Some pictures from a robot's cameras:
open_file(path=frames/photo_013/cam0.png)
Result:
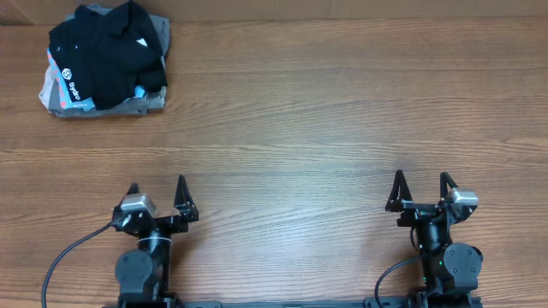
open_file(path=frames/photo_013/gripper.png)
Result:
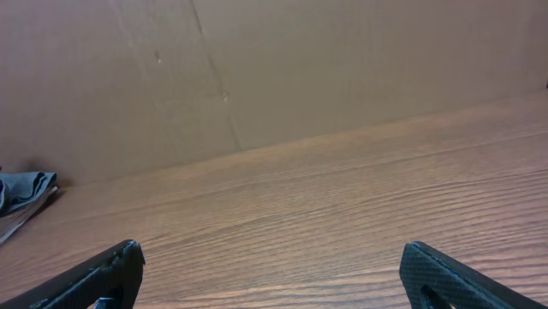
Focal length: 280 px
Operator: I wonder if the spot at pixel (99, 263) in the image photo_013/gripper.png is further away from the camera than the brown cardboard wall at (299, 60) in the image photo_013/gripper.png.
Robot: Nope
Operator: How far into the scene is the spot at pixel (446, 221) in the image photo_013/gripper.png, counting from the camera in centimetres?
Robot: Its depth is about 32.7 centimeters.
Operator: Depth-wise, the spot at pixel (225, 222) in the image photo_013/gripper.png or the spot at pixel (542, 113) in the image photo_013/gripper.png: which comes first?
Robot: Closer: the spot at pixel (225, 222) in the image photo_013/gripper.png
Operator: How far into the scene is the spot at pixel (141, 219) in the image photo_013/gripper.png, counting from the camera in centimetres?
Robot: Around 48.7 centimeters.
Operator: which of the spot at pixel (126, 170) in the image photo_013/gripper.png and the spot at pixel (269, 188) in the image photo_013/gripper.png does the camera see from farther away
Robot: It's the spot at pixel (126, 170) in the image photo_013/gripper.png.
